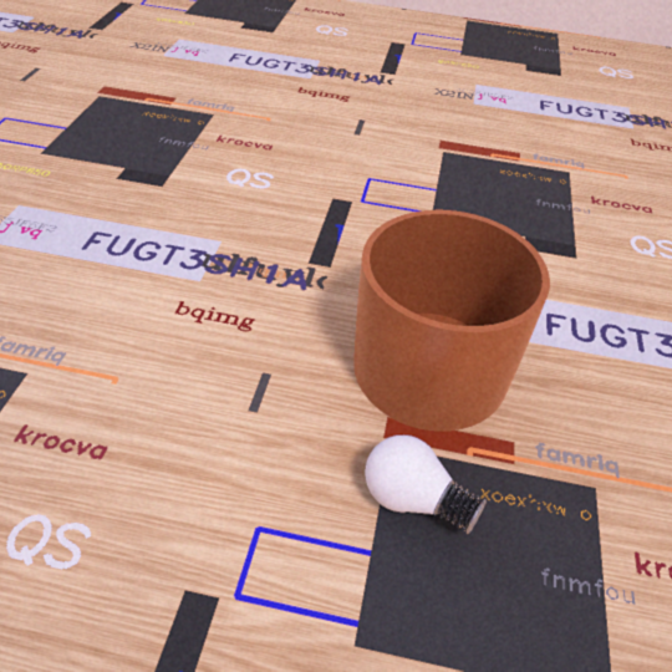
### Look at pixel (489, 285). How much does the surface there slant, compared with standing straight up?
1°

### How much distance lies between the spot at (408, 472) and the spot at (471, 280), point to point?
5.1 in

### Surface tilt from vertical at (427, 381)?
2°

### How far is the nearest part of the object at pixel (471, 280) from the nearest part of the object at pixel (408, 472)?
0.9 in

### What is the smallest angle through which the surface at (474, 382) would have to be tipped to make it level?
89°

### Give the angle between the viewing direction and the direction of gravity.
44°

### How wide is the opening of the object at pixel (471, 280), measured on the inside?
3.2 in

